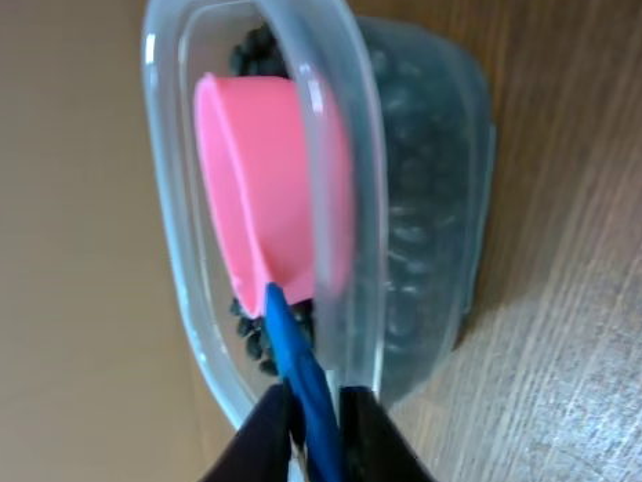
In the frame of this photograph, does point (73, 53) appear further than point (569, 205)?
Yes

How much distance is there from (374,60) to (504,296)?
0.294 feet

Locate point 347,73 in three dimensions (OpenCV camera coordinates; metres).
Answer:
(0.005, -0.031, 0.083)

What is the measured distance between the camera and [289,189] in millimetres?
110

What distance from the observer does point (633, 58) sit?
0.10 meters

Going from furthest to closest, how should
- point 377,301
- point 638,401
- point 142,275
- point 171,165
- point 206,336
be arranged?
point 142,275
point 206,336
point 171,165
point 638,401
point 377,301

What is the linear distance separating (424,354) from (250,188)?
0.267 feet

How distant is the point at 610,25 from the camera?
0.345 feet

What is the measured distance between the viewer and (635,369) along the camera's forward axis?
0.12m

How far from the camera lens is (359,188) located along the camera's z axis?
0.09 metres

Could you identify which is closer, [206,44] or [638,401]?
[638,401]

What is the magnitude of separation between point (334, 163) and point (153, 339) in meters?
0.51

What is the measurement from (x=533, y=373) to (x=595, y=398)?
0.02 m

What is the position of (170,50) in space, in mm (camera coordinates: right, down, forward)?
(-51, -64, 151)

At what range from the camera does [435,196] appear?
0.12 meters

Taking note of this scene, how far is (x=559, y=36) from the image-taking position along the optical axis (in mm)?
115

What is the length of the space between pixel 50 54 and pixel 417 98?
392 mm

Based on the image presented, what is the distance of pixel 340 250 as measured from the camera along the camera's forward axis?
8.9 centimetres

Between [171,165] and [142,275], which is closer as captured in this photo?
[171,165]

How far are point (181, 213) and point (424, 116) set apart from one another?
0.11m

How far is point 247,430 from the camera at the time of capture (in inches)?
2.81

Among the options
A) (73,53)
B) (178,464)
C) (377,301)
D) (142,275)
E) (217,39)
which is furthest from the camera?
(178,464)

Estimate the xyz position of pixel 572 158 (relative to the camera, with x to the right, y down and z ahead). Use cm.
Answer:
(6.8, -2.2, 12.0)
